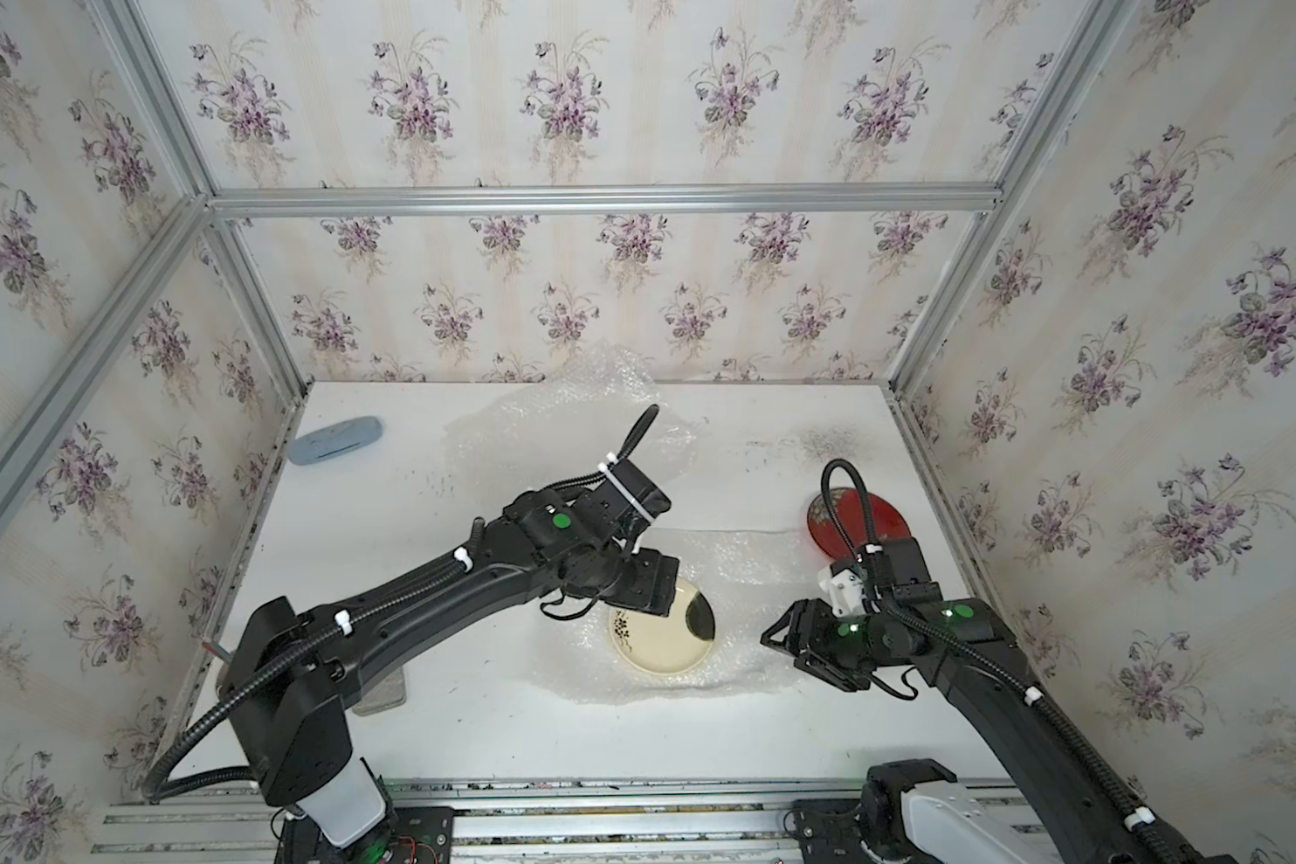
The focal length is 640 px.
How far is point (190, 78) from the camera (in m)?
0.838
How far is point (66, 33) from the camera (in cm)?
72.5
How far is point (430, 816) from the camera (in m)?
0.755
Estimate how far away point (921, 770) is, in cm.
66.8
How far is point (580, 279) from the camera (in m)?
1.113
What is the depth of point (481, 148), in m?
0.935
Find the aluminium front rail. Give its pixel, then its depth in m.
(514, 835), 0.760 m
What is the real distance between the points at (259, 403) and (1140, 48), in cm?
135.8
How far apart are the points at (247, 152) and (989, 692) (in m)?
1.093
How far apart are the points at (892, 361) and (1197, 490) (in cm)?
58.4
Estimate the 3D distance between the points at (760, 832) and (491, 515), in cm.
56.7
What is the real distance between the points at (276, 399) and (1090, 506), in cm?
131.6
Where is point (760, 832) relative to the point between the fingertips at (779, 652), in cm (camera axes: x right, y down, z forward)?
-3.7, 20.1, -4.6
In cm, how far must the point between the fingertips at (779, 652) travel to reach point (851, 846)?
22.2
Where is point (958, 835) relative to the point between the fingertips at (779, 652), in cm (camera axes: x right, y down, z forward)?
8.9, 8.9, -23.5
